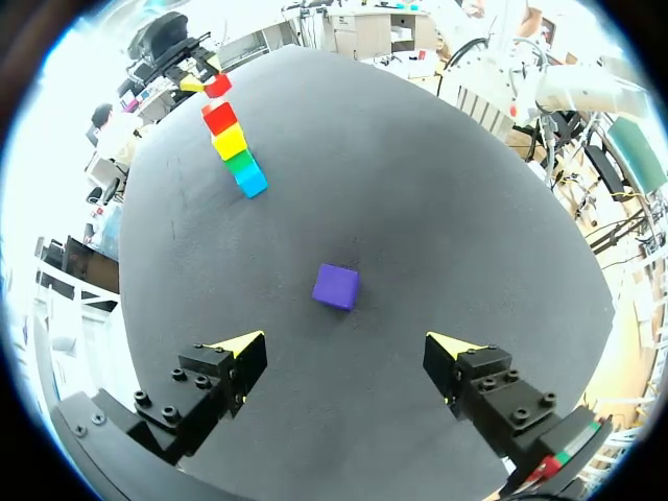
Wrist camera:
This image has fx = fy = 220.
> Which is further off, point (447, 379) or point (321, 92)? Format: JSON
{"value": "point (321, 92)"}
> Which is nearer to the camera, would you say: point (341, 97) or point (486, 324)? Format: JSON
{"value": "point (486, 324)"}
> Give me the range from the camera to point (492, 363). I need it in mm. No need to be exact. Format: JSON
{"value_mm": 60}
